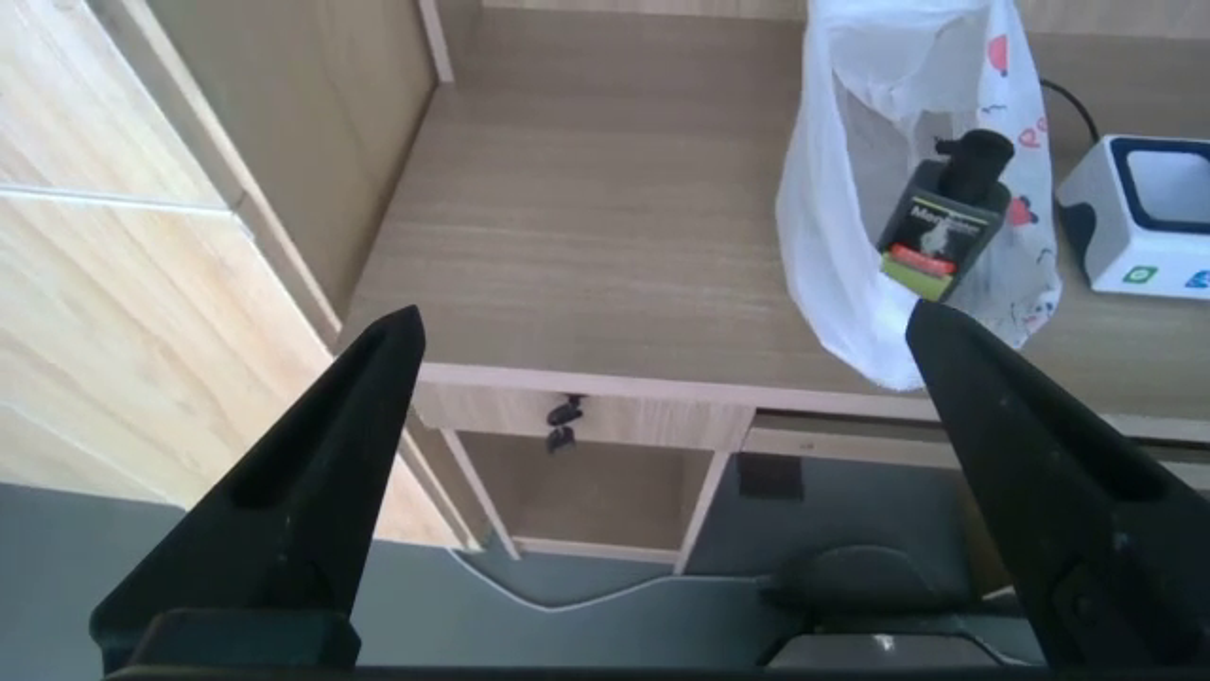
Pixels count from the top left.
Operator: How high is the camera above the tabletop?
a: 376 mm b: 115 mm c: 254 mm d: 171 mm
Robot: a
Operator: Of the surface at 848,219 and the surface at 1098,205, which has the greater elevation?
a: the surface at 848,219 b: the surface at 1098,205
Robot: a
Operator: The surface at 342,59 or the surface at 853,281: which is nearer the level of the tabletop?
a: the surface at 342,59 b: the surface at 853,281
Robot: b
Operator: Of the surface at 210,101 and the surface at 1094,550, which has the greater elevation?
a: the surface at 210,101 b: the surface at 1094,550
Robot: b
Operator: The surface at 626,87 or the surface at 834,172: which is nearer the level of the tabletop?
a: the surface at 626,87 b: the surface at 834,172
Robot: a
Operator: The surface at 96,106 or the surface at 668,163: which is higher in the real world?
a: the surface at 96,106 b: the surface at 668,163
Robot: a
